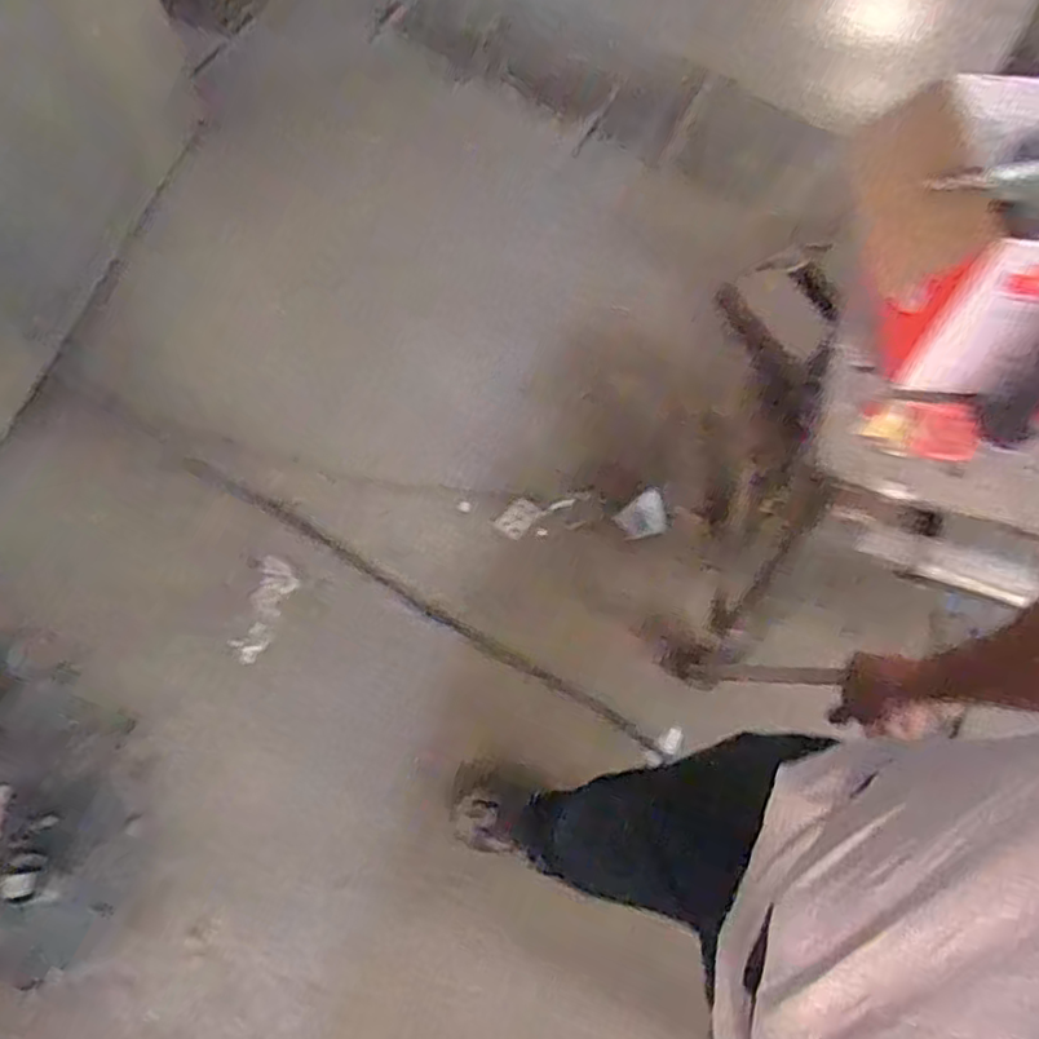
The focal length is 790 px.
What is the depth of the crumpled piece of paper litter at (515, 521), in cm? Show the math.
Edges: (534, 502), (502, 534)
True size ~ 9.7 cm
Size in pixels = sqrt((534 - 502)**2 + (534 - 502)**2) = 45 px
Depth = focal length * true size / size in pixels = 790 * 9.7 / 45 = 170.3 cm
